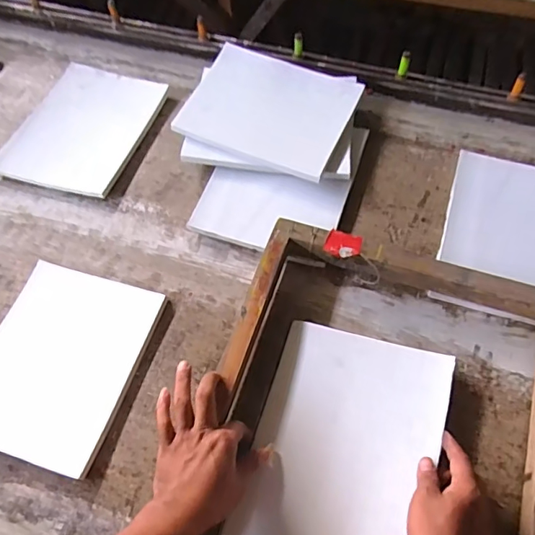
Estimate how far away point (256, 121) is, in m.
0.82
